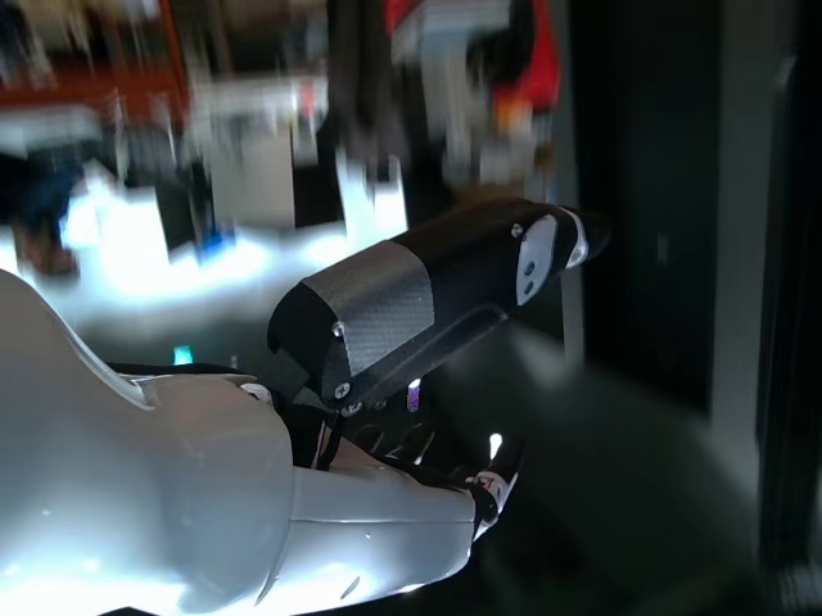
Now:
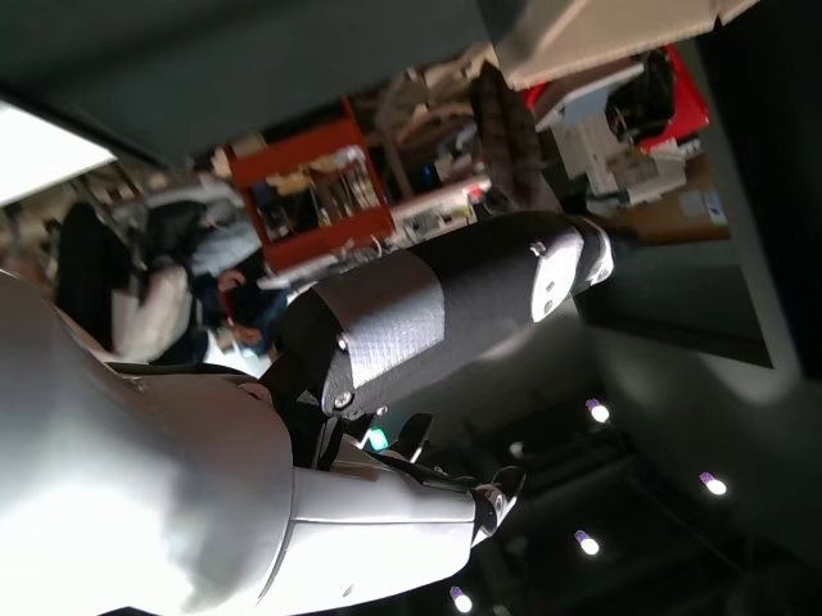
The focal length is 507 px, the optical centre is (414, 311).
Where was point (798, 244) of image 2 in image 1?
[608, 246]
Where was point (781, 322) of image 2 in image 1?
[580, 314]
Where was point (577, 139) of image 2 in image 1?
[443, 95]
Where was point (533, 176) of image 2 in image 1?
[380, 108]
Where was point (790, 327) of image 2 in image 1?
[586, 320]
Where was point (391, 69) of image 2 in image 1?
out of view
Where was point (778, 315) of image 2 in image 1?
[579, 307]
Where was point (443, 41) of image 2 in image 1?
out of view
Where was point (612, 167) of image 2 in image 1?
[470, 134]
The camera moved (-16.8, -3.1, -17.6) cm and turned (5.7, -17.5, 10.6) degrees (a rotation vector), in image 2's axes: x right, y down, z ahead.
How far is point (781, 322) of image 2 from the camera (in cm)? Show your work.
In image 1: (580, 314)
Lens distortion: small
Corrected for the turn = (580, 314) rotated by (-5.7, 17.5, -10.6) degrees = (780, 318)
Disparity in y = 318 − 322 = -4 px, too small to triangulate
Estimated depth ≈ 310.1 cm
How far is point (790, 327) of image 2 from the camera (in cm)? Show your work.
In image 1: (586, 320)
Lens distortion: small
Corrected for the turn = (586, 320) rotated by (-5.7, 17.5, -10.6) degrees = (789, 323)
Disparity in y = 323 − 327 = -4 px, too small to triangulate
Estimated depth ≈ 306.2 cm
